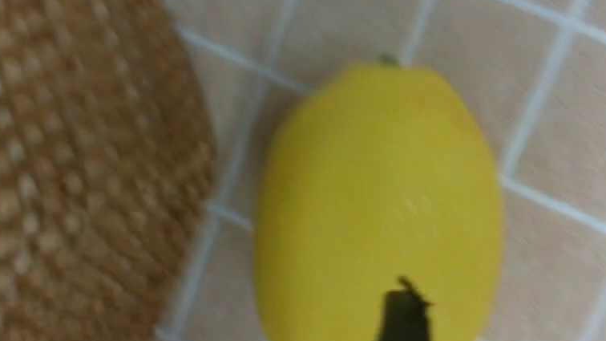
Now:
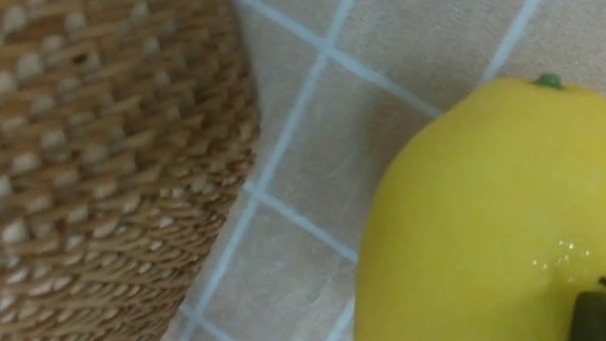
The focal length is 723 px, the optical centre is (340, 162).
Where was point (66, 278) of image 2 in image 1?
[67, 242]
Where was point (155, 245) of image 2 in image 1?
[133, 244]
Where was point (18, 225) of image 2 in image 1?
[32, 179]
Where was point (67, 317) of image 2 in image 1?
[68, 286]
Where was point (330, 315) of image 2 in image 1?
hidden
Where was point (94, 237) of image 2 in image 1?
[89, 206]
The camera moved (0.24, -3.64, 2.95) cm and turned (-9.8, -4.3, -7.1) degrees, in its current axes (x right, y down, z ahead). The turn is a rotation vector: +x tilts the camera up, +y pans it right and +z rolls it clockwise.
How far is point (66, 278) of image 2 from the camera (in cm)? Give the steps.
In image 1: (67, 242)
Lens distortion: small
Without the rotation = (67, 242) rotated by (9.8, 4.3, 7.1) degrees = (128, 88)
Shift in y = 88 − 278 = -190 px
Pixels from centre = 88 − 162 = -74 px
Depth = (focal length × move down − pixels from centre × move ahead) / shift = (723 × (-3.64) − (-74) × 2.95) / (-190) = (-2631.72 − (-218.3)) / (-190) = -2413.42 / (-190) = 12.7 cm
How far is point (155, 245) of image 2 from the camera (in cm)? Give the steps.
In image 1: (133, 244)
Lens distortion: small
Without the rotation = (133, 244) rotated by (9.8, 4.3, 7.1) degrees = (190, 97)
Shift in y = 97 − 245 = -148 px
Pixels from centre = 97 − 162 = -65 px
Depth = (focal length × move down − pixels from centre × move ahead) / shift = (723 × (-3.64) − (-65) × 2.95) / (-148) = (-2631.72 − (-191.75)) / (-148) = -2439.97 / (-148) = 16.5 cm
